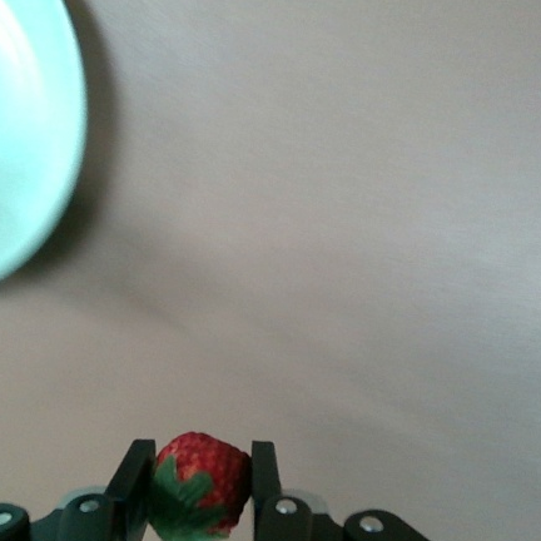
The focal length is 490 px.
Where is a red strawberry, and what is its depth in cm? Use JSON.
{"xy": [200, 482], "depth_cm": 13.1}
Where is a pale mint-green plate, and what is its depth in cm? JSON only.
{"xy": [14, 73], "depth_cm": 23.7}
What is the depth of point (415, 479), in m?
0.284
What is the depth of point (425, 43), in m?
0.220
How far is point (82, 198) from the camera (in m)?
0.255
